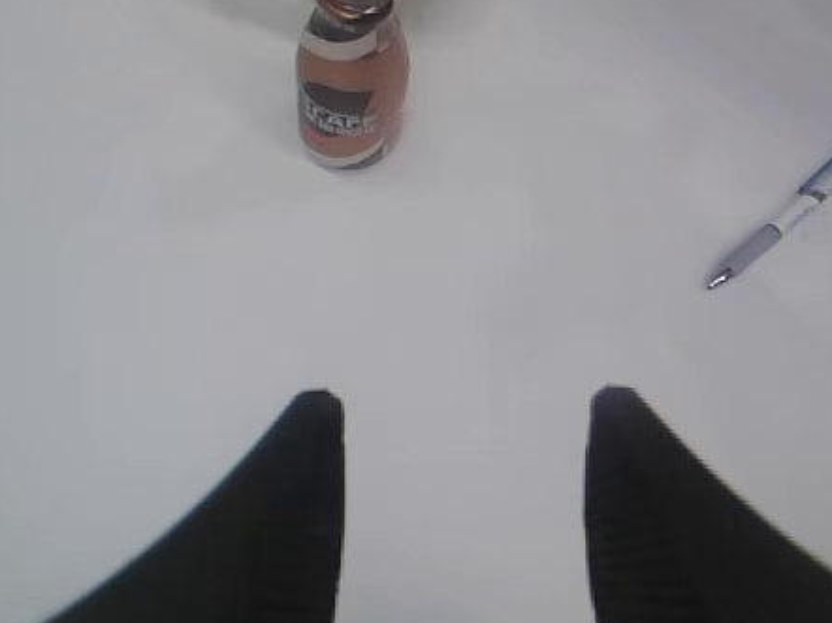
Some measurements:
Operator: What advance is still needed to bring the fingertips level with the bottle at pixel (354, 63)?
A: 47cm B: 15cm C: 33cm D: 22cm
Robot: C
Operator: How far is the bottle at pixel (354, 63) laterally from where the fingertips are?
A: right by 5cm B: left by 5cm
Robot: B
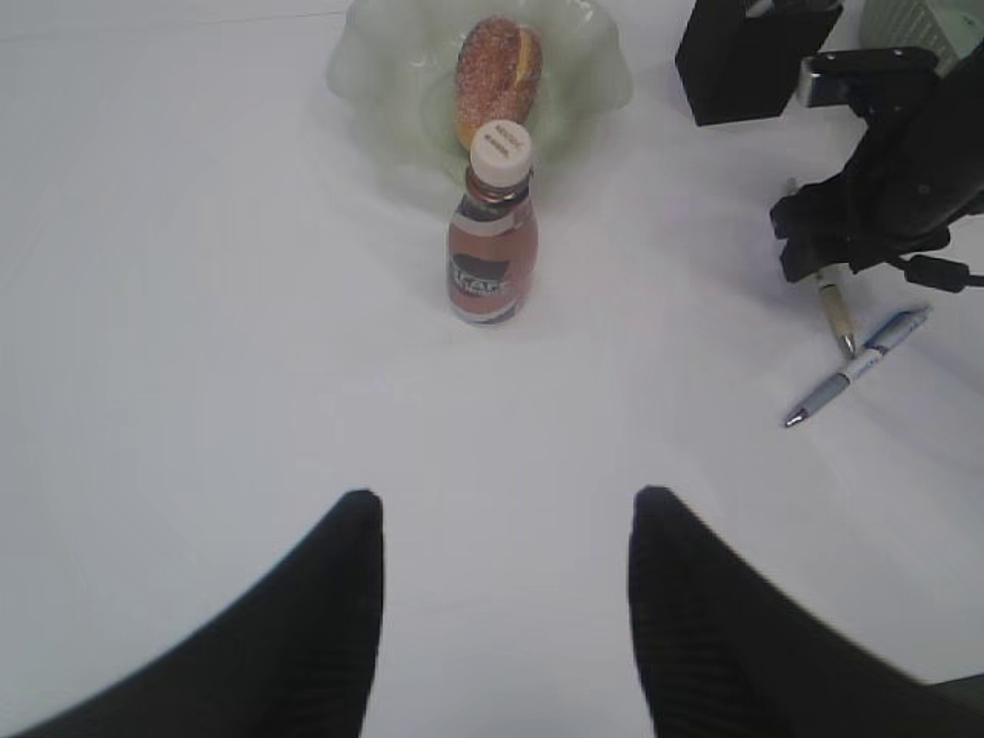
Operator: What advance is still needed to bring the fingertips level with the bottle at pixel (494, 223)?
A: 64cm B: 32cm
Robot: B
